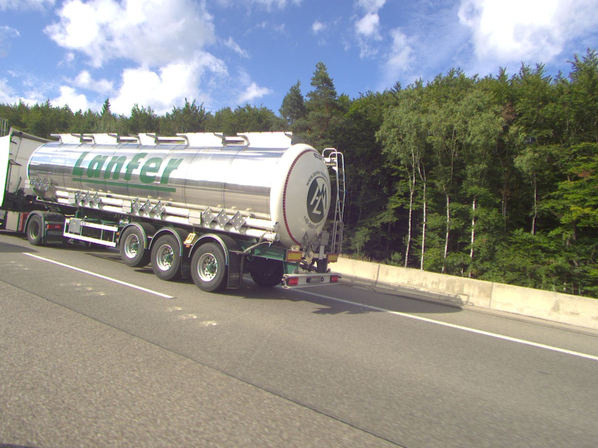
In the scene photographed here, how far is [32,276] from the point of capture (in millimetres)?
7317

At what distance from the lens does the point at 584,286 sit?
26.5m

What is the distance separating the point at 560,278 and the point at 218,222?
2826 centimetres

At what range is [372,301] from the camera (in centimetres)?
995

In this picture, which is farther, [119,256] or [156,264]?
[119,256]

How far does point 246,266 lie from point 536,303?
830 cm

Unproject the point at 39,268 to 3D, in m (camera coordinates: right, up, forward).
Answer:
(-5.78, -0.95, 8.34)

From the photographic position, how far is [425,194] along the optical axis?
34629 mm

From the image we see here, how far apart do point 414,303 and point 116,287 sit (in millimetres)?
7663

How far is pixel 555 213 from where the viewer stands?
3077 cm

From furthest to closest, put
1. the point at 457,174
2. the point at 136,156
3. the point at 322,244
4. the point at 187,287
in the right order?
the point at 457,174 > the point at 136,156 > the point at 187,287 > the point at 322,244

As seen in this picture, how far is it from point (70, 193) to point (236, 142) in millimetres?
5982

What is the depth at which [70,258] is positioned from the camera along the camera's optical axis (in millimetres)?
10356

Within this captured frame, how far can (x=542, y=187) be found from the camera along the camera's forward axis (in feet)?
95.0

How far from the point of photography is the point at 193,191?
8796mm

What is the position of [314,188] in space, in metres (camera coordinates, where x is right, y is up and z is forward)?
(0.31, 0.65, 7.16)

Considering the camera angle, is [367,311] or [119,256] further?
[119,256]

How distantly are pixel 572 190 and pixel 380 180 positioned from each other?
16.2 metres

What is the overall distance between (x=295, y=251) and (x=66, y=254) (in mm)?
7148

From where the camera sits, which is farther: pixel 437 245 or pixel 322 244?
pixel 437 245

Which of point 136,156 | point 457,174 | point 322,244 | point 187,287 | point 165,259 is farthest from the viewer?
point 457,174

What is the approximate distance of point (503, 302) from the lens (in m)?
10.8

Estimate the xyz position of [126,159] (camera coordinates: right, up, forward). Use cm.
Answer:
(-478, 171, 1043)
